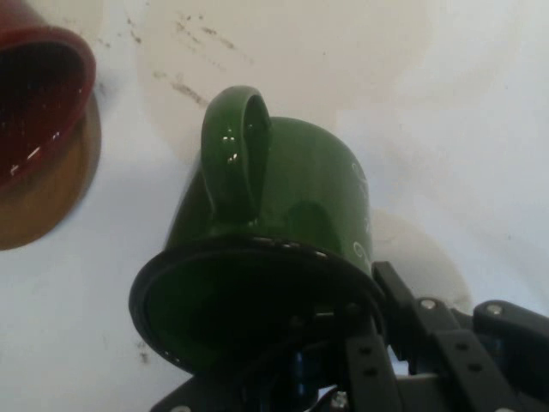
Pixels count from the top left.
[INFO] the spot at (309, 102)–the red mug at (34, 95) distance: 13.5 centimetres
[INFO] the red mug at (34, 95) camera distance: 25.0 centimetres
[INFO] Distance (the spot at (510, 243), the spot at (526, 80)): 8.3 centimetres
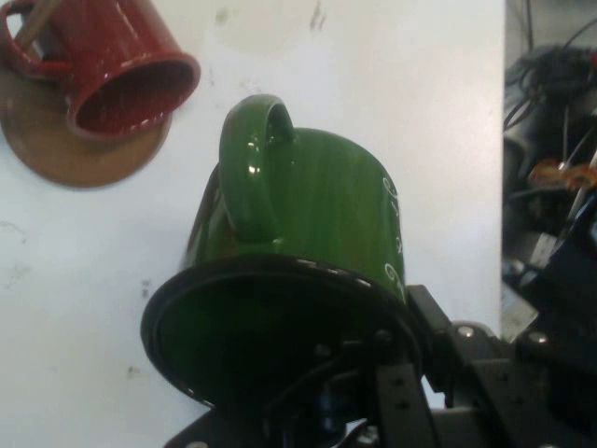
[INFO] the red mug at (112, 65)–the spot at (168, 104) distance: 8.7 centimetres
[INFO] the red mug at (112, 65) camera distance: 35.2 centimetres
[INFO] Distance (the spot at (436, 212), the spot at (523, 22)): 113.0 centimetres
